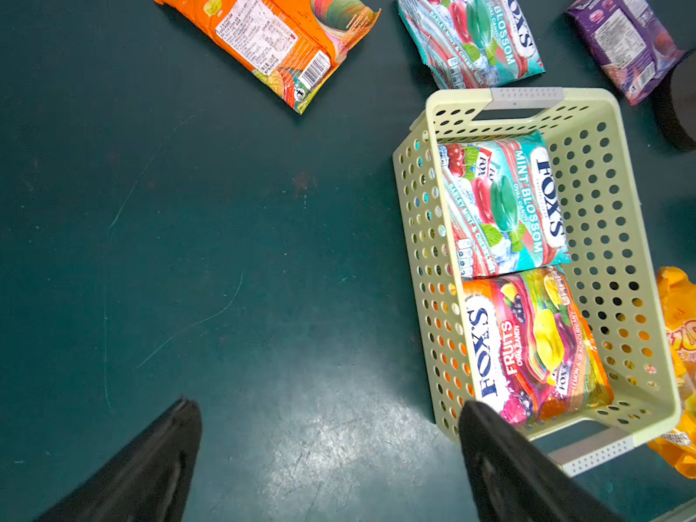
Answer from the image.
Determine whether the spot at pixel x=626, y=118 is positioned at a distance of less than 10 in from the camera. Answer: No.
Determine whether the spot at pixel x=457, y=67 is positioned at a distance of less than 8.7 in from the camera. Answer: No.
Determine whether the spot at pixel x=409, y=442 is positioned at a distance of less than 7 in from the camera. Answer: No.
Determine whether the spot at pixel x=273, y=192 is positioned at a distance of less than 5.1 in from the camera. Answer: No.
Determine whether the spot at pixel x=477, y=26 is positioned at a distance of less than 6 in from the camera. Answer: No.
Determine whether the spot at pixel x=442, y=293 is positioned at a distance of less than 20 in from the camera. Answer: Yes.
